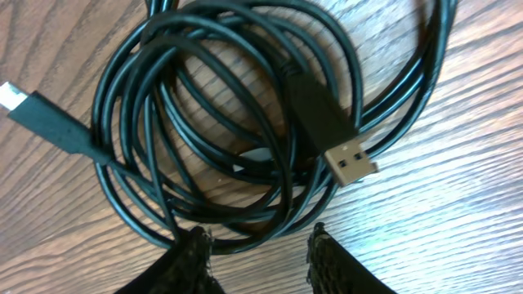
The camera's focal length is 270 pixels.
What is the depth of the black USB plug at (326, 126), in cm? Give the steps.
Physical size ≈ 1.5 cm
Opposite edges: (309, 139), (345, 114)
Apparent size = sqrt((345 - 309)^2 + (139 - 114)^2) = 44 px
Depth = focal length * physical size / apparent size = 270 * 1.5 / 44 = 9.2 cm
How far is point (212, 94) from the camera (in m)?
0.133
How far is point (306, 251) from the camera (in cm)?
15.1
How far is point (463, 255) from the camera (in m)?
0.135
